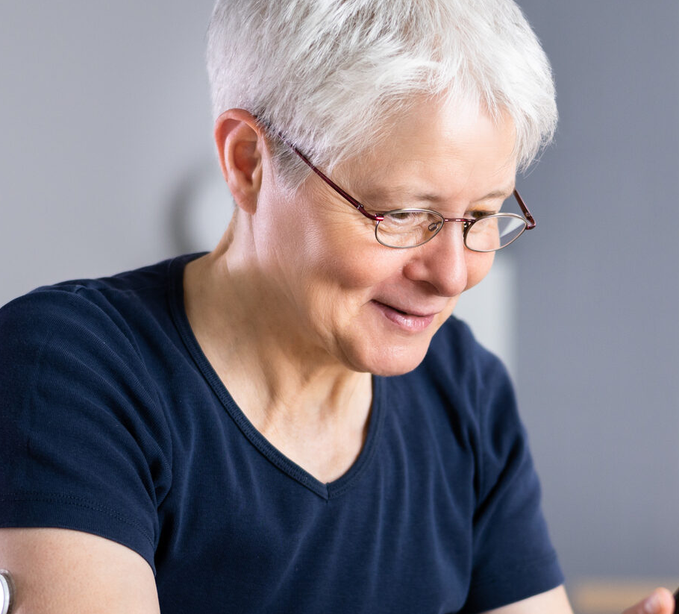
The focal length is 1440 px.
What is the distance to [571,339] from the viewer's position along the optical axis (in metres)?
3.56

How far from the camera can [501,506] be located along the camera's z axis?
1405mm

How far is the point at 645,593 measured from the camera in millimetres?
2849

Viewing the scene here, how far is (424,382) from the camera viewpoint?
1.43m

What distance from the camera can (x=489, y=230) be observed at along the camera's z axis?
1216mm

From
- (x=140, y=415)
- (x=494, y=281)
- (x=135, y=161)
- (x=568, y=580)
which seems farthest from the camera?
(x=135, y=161)

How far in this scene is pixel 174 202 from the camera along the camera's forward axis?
4.24 meters

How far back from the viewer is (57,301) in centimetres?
115

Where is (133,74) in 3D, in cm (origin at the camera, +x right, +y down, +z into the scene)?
(-60, -67, 422)

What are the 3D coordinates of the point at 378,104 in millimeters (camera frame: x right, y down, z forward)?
(31, -157, 1125)

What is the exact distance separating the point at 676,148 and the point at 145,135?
5.25ft

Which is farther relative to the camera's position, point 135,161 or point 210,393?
point 135,161

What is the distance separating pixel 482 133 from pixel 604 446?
2416 mm

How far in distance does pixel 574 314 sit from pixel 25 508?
2.69m

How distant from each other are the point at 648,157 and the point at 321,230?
7.86ft

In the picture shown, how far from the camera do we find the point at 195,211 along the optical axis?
13.8ft

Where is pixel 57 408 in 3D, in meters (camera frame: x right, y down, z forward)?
(-0.21, 0.07, 1.06)

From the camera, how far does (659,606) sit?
83 centimetres

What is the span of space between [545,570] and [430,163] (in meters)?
0.47

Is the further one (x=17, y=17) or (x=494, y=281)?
(x=17, y=17)

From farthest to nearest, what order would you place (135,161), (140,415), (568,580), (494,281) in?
1. (135,161)
2. (568,580)
3. (494,281)
4. (140,415)

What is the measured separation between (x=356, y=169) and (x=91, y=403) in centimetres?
28

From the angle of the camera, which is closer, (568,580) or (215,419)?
(215,419)
